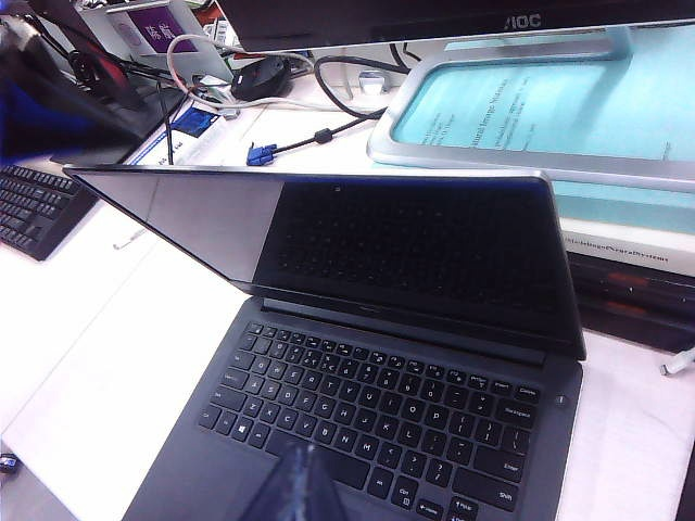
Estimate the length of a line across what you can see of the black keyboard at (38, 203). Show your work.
Actual span ≈ 13.0 cm
Opposite edges: (16, 247), (53, 175)
Apparent span = √((53 - 16)² + (247 - 175)²) = 81 px
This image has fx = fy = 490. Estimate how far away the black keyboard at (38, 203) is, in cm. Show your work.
Depth = focal length · actual span / apparent span = 490 · 13.0 / 81 = 78.6 cm
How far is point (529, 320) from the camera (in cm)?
31.5
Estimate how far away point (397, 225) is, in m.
0.25
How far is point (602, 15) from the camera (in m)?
0.29
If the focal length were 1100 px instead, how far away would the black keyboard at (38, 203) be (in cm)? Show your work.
Depth = focal length · actual span / apparent span = 1100 · 13.0 / 81 = 176.5 cm
